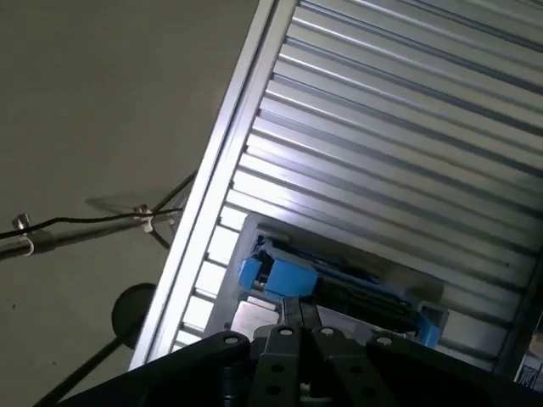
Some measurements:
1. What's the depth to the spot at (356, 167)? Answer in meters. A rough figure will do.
approx. 0.35 m
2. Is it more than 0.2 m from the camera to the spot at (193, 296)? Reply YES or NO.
YES
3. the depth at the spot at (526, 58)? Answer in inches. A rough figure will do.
approx. 13 in
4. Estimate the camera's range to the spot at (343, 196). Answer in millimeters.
approx. 346 mm
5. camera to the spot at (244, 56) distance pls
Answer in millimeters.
approx. 346 mm
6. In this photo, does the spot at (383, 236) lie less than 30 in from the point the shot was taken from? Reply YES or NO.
YES
